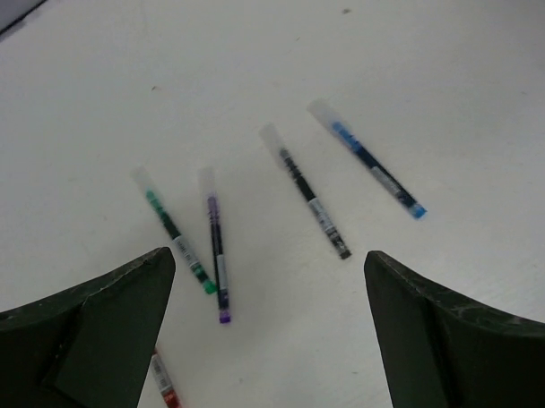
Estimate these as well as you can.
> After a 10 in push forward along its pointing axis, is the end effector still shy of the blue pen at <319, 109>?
no
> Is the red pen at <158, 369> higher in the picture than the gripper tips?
no
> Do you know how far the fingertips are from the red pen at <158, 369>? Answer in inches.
8.3
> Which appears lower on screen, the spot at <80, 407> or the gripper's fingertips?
the spot at <80, 407>
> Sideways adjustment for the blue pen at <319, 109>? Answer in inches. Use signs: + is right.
1.6
